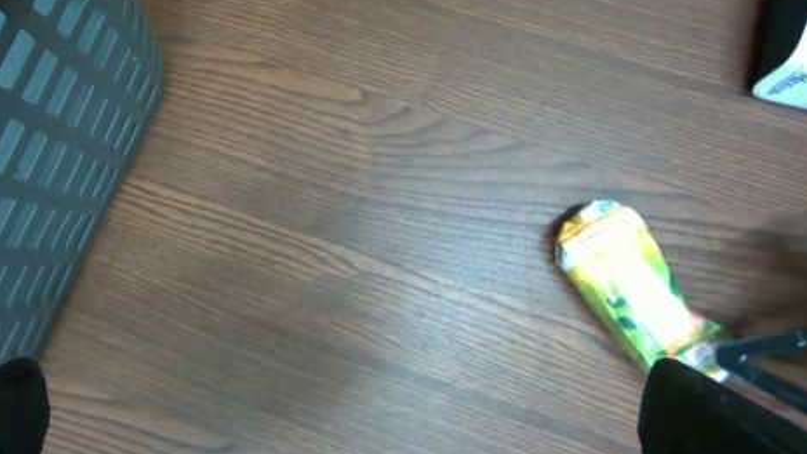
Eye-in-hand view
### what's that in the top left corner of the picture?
it's a plastic basket with slots in its sides.

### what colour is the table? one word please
brown

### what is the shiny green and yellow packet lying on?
the packet is lying on a wooden surface.

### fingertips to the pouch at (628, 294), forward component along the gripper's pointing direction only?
0.243 m

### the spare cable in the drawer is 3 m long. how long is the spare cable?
the spare cable is 3 m long.

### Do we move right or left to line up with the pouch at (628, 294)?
Right

